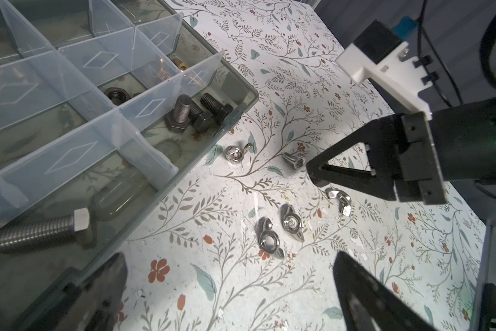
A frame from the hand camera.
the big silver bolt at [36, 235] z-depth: 5 inches.
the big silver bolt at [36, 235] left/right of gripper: Left.
